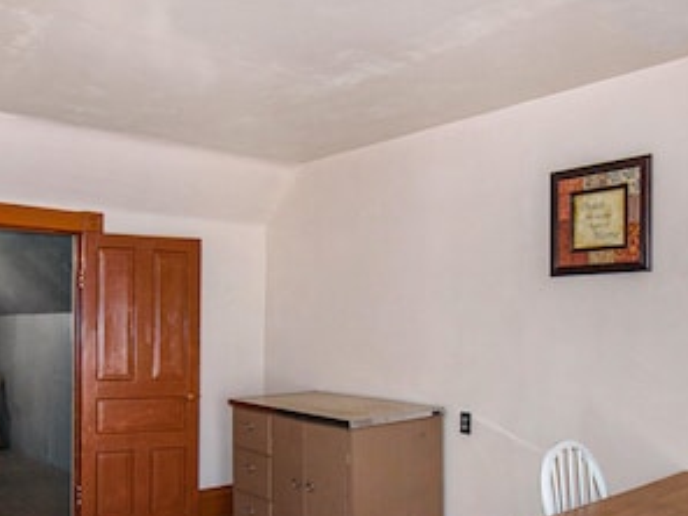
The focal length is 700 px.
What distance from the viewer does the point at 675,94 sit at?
3131mm

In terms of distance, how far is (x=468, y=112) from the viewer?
12.6ft

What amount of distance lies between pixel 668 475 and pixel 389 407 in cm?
149

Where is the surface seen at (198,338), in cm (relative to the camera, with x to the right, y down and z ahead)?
(-104, 59, 493)

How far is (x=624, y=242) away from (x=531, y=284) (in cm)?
52

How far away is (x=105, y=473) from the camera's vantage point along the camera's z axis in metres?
4.40

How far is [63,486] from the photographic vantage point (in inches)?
238

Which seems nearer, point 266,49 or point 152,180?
point 266,49

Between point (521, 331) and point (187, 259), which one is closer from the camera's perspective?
point (521, 331)

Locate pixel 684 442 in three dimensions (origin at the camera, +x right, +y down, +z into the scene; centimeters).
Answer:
(144, 79, 293)

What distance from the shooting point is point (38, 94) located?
3471 millimetres

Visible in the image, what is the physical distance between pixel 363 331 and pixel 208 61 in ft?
6.66

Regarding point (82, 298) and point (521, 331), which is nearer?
point (521, 331)

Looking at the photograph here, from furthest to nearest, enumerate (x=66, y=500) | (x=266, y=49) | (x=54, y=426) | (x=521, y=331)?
(x=54, y=426) → (x=66, y=500) → (x=521, y=331) → (x=266, y=49)

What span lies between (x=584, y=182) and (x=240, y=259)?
9.01 feet

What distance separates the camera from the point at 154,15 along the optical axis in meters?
2.61

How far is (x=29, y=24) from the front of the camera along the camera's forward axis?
106 inches

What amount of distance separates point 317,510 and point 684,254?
7.17 ft

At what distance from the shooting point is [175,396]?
4.78 m

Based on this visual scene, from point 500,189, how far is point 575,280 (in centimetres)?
65

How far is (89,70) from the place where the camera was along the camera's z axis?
3164 mm

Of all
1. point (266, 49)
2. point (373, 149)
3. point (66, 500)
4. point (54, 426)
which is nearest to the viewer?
point (266, 49)

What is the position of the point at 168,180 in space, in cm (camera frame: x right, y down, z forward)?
(-115, -49, 464)
